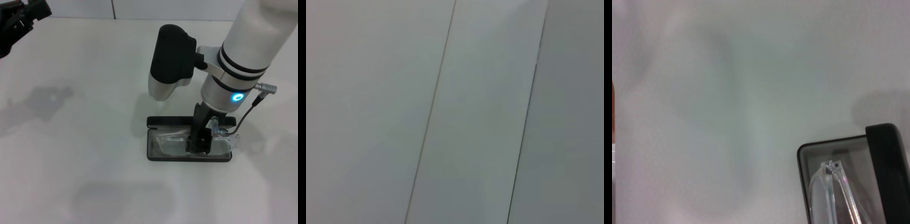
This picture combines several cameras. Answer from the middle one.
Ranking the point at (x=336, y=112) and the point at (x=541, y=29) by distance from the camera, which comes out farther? The point at (x=541, y=29), I'd say.
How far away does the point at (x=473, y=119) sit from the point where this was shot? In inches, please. The point at (x=473, y=119) sits about 32.4 inches away.
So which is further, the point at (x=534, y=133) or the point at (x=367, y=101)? The point at (x=534, y=133) is the farther one.
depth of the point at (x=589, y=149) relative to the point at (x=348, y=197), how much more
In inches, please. It's 15.7 inches farther away.
